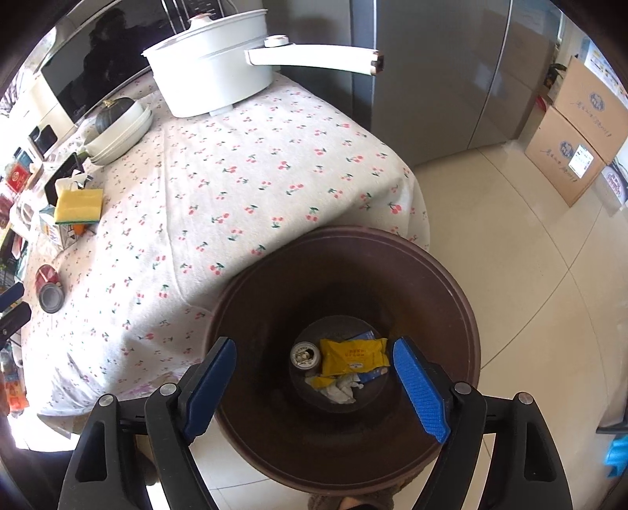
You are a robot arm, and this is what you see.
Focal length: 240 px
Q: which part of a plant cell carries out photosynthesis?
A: the chloroplast
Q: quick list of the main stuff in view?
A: pot, sponge, bowls, bin, yellow packet, can, cardboard boxes, patterned tablecloth
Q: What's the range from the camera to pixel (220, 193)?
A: Around 233 millimeters.
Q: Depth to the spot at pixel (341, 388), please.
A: Roughly 402 millimeters.
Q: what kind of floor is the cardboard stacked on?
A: shiny beige tiles
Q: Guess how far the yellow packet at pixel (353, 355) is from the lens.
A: Approximately 392 millimeters.
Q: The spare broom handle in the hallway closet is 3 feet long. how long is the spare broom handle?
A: The spare broom handle is 3 feet long.
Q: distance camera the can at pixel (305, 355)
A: 396 millimeters, roughly.
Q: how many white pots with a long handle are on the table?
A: just one
